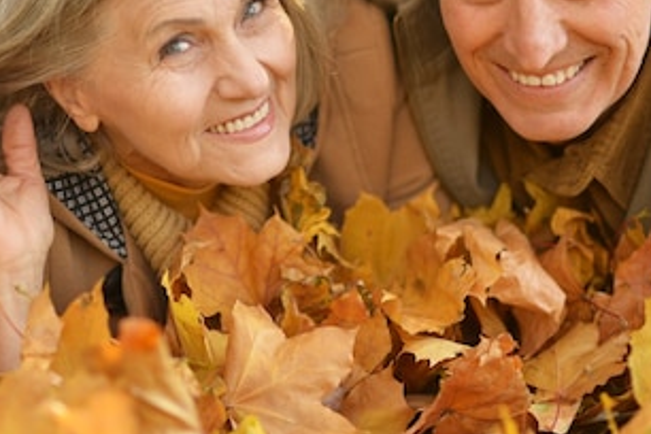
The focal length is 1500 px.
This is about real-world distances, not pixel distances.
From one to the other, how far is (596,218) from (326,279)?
2.12 feet

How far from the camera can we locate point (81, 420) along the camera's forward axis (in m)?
1.66

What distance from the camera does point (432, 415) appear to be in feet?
7.95

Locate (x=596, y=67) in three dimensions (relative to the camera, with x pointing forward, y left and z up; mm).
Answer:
(2716, -492, 272)

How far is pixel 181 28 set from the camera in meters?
2.65

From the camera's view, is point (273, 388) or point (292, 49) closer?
point (273, 388)

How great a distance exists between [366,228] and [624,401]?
0.58 m

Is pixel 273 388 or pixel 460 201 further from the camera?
pixel 460 201

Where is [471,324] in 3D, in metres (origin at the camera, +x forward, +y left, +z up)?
(2.73, -0.26, -0.19)

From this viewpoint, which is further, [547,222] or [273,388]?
[547,222]

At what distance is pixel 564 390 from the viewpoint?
247cm

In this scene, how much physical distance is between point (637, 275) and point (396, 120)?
0.65 meters

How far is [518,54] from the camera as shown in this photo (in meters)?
2.64

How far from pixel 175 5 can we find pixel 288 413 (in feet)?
2.58

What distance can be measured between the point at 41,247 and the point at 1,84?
33 centimetres

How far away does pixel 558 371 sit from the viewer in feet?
8.26

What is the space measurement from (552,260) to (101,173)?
88 cm

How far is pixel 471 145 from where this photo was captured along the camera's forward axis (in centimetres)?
298

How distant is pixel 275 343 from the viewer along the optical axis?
228 centimetres

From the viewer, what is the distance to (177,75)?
2672 millimetres

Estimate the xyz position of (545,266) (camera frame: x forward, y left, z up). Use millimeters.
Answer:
(2765, -405, -92)
